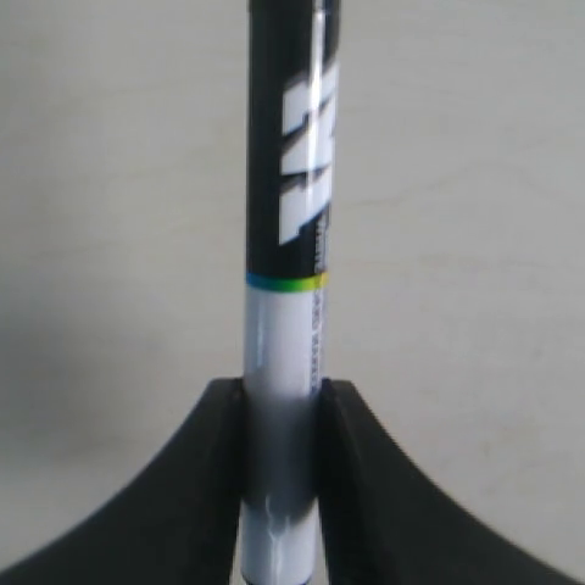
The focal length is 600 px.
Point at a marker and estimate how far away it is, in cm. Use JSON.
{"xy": [295, 33], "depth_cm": 8.5}
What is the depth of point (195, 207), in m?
0.15
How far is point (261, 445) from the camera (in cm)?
10.5
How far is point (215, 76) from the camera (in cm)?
14.6
